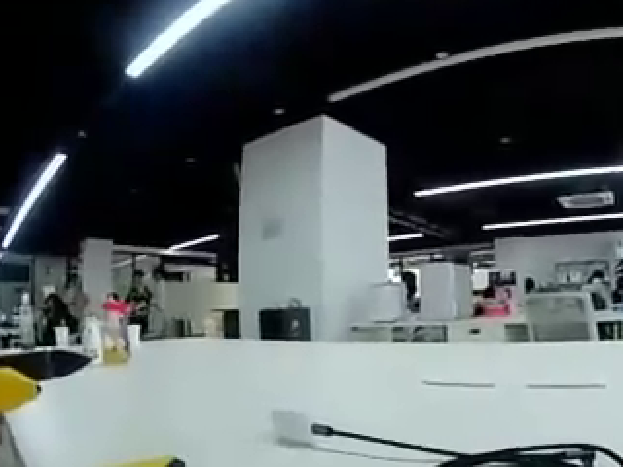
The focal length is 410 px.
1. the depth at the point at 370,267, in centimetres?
382.5 centimetres
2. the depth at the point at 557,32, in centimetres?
229.5 centimetres
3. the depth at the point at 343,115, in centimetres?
389.7 centimetres
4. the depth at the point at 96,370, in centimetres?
92.8 centimetres
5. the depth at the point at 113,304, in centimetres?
104.5 centimetres
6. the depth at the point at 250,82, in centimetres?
331.0 centimetres
